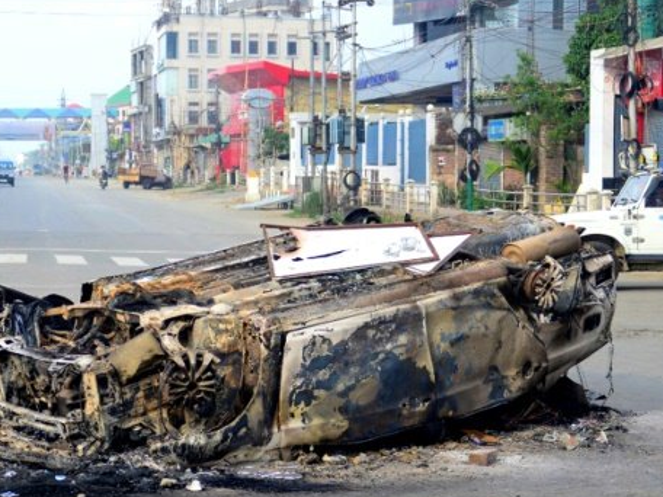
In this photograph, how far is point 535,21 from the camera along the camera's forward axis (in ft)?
166

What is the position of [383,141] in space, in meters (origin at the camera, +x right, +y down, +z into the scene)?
(2.42, -5.01, 64.68)

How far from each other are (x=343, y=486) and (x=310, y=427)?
1.52 ft

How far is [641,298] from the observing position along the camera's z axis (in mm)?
20046

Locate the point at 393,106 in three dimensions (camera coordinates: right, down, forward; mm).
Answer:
(3359, -7697, 74988)

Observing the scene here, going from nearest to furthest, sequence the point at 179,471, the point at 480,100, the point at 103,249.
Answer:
the point at 179,471
the point at 103,249
the point at 480,100

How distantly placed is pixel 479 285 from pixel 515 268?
0.42m

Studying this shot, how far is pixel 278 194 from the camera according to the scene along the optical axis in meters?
64.5

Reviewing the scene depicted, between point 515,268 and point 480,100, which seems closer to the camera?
point 515,268

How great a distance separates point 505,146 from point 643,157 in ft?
59.7

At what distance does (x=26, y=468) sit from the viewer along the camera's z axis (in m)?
8.29

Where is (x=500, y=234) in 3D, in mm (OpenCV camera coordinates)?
(1287, -105, 10452)

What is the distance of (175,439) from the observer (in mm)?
8267

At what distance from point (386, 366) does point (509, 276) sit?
48.7 inches

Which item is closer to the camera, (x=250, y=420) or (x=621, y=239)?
(x=250, y=420)

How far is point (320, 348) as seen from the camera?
27.1ft

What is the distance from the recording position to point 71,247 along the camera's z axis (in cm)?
3039

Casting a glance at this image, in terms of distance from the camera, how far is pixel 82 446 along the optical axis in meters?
8.35

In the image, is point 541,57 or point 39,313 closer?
point 39,313

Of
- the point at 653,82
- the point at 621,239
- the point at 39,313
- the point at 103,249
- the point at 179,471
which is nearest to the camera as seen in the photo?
the point at 179,471

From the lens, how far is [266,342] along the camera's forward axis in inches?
324

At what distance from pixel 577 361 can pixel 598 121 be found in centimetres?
3040

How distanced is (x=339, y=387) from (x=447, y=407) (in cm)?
85
